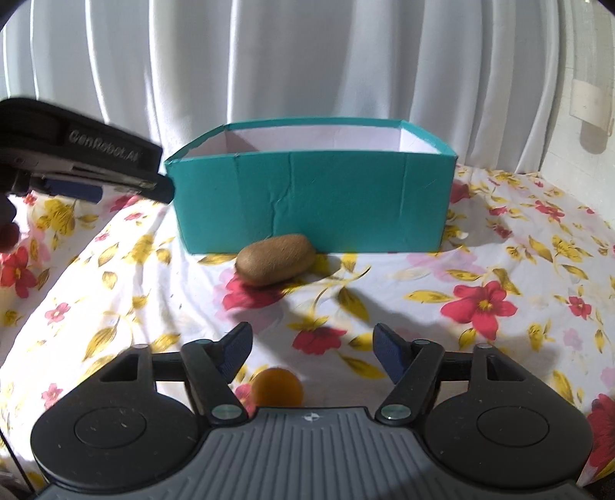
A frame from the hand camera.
Looking through the camera, the white cloth is about 0.23 m away.
End to end, the brown kiwi spans about 0.07 m.
The real-world width of the brown kiwi is close to 0.04 m.
